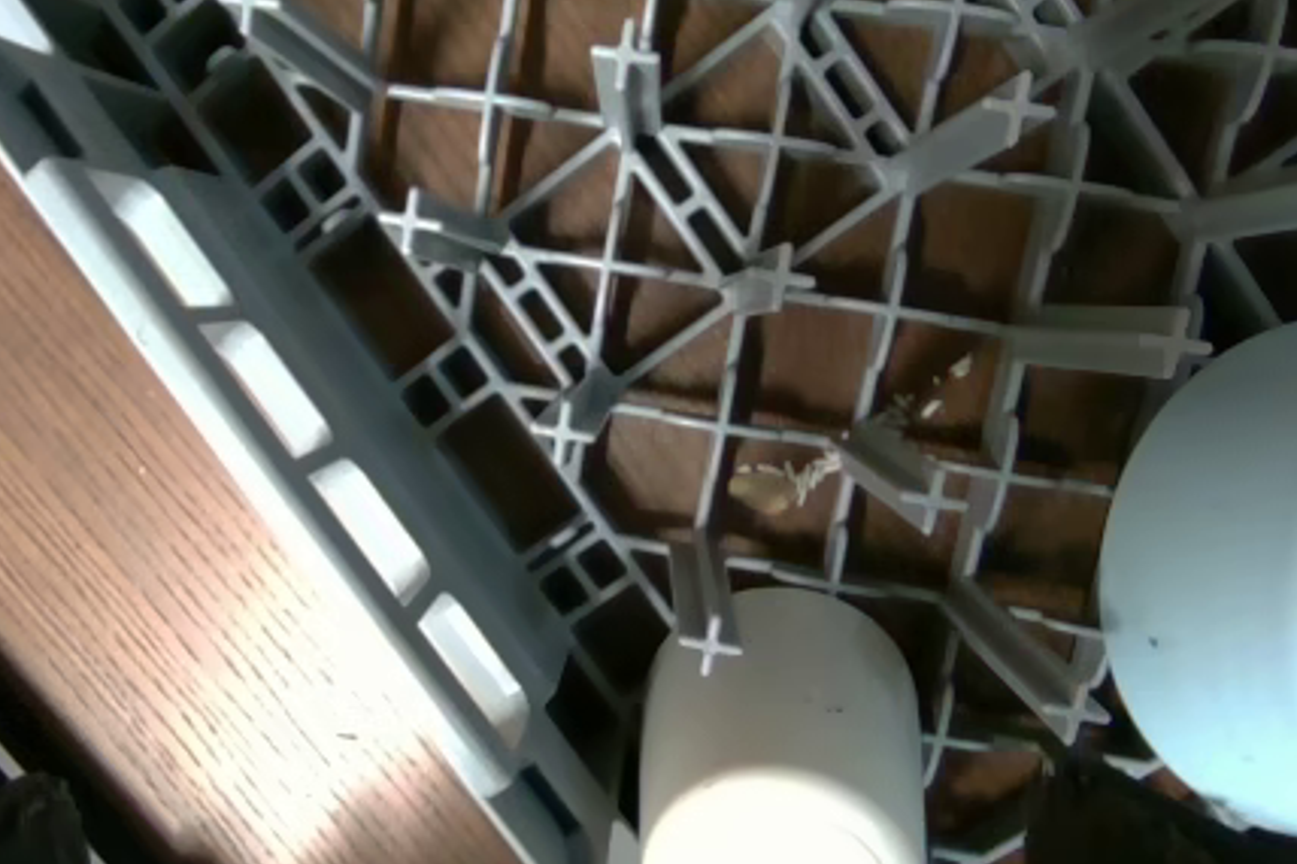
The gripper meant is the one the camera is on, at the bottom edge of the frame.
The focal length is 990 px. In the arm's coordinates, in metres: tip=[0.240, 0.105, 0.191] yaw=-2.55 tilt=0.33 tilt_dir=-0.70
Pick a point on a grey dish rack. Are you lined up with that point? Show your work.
Grey dish rack: at (174, 92)
Spot straight below the gripper: (600, 497)
Error right in the picture: about -0.119 m
Error up in the picture: about 0.112 m
Picture right, in the arm's axes = (cos(yaw), sin(yaw)) = (cos(-2.55), sin(-2.55)) = (-0.830, -0.558)
Picture up, in the arm's axes = (-sin(yaw), cos(yaw)) = (0.558, -0.830)
Move = error right * picture right + error up * picture up = -0.119 * (-0.830, -0.558) + 0.112 * (0.558, -0.830) = (0.161, -0.027) m
Target = tip + move = (0.240, 0.105) + (0.161, -0.027) = (0.401, 0.078) m
Length of the move = sqrt(0.161^2 + (-0.027)^2) = 0.163 m
Lined up (within 0.02 m)? 0.163 >= 0.02, so no
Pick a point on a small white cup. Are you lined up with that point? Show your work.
Small white cup: at (780, 741)
Spot straight below the gripper: (600, 497)
Error right in the picture: about 0.041 m
Error up in the picture: about -0.037 m
Picture right, in the arm's axes = (cos(yaw), sin(yaw)) = (cos(-2.55), sin(-2.55)) = (-0.830, -0.558)
Picture up, in the arm's axes = (-sin(yaw), cos(yaw)) = (0.558, -0.830)
Move = error right * picture right + error up * picture up = 0.041 * (-0.830, -0.558) + (-0.037) * (0.558, -0.830) = (-0.055, 0.008) m
Target = tip + move = (0.240, 0.105) + (-0.055, 0.008) = (0.185, 0.113) m
Length of the move = sqrt((-0.055)^2 + 0.008^2) = 0.056 m
Lined up (within 0.02 m)? 0.056 >= 0.02, so no
